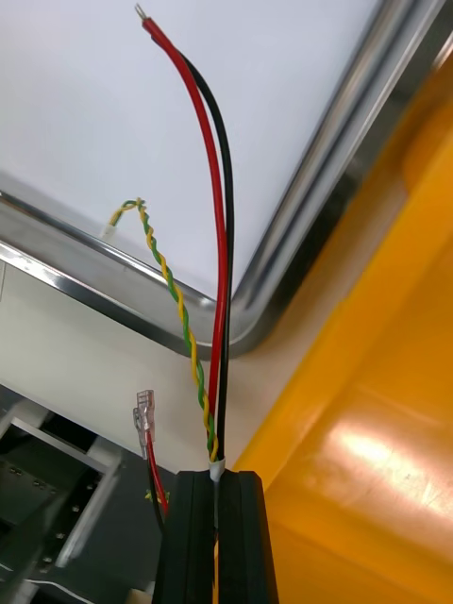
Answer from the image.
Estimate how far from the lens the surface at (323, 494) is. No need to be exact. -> 25 cm.
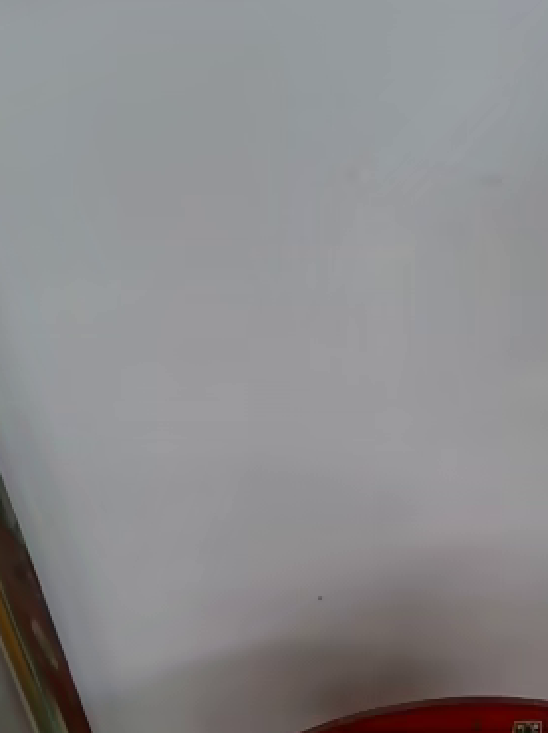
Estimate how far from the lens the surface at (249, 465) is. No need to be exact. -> 12 cm.
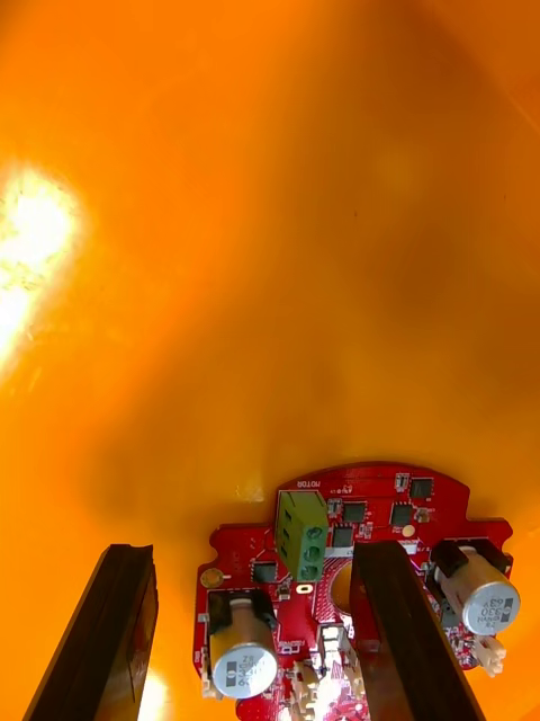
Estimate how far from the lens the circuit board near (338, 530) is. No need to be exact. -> 12 cm.
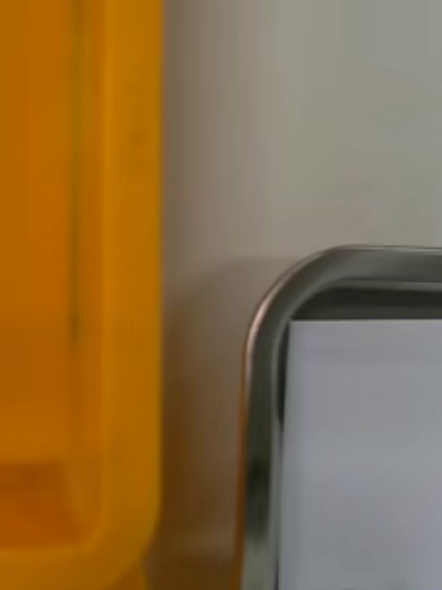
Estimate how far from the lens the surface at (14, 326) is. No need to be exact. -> 27 cm.
